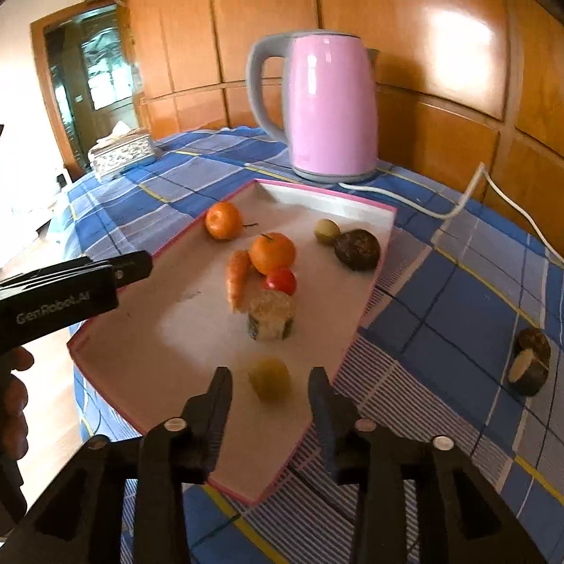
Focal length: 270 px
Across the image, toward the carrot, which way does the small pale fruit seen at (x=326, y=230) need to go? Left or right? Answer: left
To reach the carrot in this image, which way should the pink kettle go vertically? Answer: down
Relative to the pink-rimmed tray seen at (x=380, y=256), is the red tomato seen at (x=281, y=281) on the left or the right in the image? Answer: left
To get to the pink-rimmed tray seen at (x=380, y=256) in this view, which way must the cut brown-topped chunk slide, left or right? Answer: right
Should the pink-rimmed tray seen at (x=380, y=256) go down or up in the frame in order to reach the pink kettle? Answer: up
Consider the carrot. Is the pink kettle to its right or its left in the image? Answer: right
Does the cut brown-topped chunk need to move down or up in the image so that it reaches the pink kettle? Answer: up
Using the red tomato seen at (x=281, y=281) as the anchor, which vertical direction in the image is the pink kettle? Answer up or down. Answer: up
